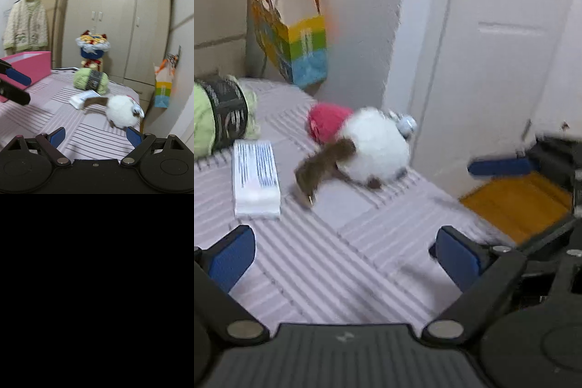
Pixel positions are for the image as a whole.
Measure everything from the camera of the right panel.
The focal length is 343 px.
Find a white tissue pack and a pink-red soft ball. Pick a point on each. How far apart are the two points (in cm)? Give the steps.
White tissue pack: at (257, 177), depth ≈ 30.3 cm
Pink-red soft ball: at (325, 120), depth ≈ 38.8 cm
Gap across the image ≈ 8.3 cm
Depth gap = 38.8 - 30.3 = 8.5 cm
Distance = √(gap across the image² + depth gap²) = √(8.3² + 8.5²) = 11.9 cm
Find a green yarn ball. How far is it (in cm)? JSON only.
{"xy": [202, 120], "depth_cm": 30.3}
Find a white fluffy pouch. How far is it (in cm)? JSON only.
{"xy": [376, 152], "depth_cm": 31.7}
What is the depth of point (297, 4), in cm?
75.8
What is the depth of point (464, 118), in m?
1.005
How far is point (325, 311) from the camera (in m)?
0.226
